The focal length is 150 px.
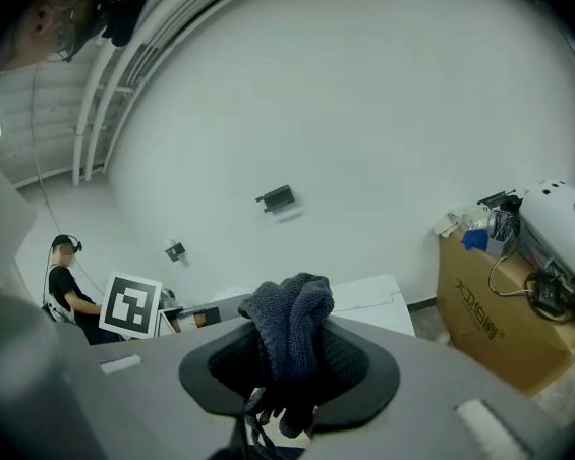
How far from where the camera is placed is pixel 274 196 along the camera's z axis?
84.4cm

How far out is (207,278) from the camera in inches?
52.52

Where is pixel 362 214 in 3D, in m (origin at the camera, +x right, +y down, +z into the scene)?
(0.398, -0.086, 0.761)

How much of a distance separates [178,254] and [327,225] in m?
1.35

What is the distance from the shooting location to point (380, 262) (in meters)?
0.82

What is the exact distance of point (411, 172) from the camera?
606 mm

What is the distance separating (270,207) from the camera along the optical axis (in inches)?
32.10

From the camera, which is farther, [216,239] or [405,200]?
[216,239]

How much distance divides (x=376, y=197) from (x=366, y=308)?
0.54 metres

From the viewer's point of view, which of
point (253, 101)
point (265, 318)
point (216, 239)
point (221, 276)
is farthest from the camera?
point (221, 276)

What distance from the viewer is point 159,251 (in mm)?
1470

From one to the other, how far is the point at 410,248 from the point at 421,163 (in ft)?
1.54

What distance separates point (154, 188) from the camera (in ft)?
3.78

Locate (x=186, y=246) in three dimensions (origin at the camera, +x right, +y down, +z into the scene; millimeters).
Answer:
(-926, 147, 1262)

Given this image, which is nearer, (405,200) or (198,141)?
(405,200)

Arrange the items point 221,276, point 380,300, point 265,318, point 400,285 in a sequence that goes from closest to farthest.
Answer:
point 265,318, point 380,300, point 400,285, point 221,276

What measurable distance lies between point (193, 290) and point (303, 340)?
1.90 metres

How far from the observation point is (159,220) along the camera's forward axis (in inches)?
50.19

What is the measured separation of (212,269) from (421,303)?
5.611 feet

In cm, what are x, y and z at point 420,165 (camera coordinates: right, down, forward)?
(64.7, -32.4, 57.8)

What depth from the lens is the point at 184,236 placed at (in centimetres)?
122.3

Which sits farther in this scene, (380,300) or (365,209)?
(365,209)

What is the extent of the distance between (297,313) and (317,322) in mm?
14
